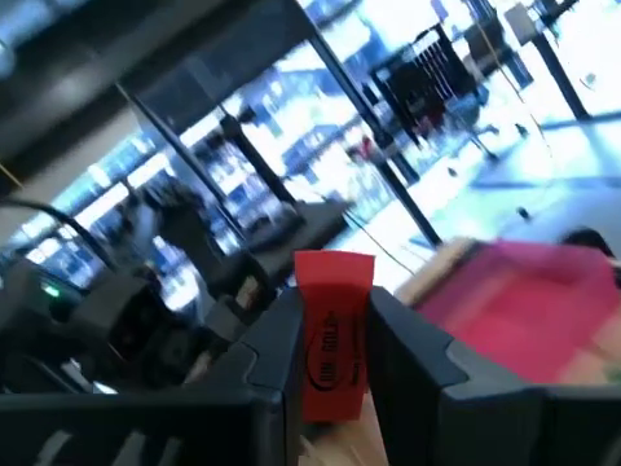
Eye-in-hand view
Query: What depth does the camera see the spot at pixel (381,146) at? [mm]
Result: 2745 mm
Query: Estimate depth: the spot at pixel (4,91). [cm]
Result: 265.4 cm
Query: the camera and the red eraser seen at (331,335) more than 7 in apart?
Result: No
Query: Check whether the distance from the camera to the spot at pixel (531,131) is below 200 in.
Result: Yes
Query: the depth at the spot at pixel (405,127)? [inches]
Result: 98.9 in
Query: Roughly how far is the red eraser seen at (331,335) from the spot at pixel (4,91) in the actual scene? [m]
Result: 3.381 m
